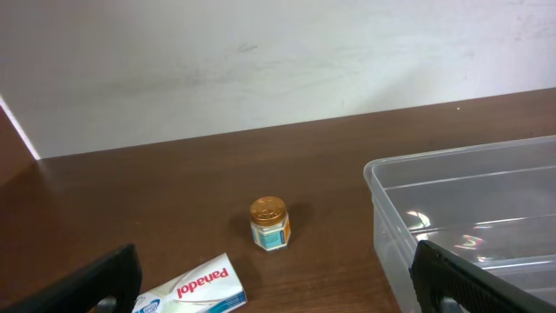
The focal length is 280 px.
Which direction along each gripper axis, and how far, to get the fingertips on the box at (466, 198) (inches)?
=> Move 8 inches right, 4 inches down and 7 inches forward.
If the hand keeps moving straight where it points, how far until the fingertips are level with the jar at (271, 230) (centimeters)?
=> Around 17 centimeters to go.
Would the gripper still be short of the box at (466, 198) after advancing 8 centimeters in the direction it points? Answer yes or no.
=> yes
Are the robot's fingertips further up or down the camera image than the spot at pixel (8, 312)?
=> The robot's fingertips are further up in the camera image.
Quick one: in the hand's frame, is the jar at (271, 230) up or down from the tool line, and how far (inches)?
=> It's 5 inches down.
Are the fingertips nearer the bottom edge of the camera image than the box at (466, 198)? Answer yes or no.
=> Yes.
